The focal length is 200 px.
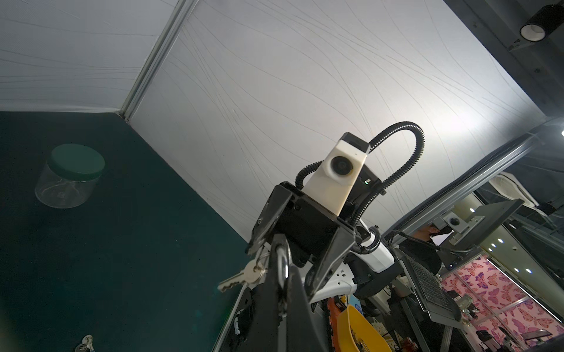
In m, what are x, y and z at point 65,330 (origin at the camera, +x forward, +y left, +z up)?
(0.318, 0.343, -0.245)

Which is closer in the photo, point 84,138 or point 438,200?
point 84,138

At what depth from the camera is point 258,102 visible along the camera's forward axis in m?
0.695

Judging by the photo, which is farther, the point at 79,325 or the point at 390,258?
the point at 390,258

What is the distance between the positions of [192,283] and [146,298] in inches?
4.34

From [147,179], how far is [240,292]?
0.437 m

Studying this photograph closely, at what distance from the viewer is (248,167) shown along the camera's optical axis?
0.753 metres

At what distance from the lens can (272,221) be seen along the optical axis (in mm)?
191

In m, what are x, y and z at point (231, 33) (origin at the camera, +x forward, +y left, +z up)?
(0.664, 0.156, 0.426)

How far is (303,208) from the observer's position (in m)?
0.221

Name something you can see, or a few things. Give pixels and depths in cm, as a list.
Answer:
- green lid (71, 175): 38.0 cm

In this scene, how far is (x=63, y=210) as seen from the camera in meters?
0.422

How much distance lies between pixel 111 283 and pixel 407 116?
855 mm

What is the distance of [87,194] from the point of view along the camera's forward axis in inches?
17.19

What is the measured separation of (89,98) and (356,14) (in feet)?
2.849

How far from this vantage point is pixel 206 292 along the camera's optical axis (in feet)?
1.714

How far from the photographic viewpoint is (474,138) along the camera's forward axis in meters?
0.597

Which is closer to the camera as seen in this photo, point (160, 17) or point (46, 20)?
point (46, 20)
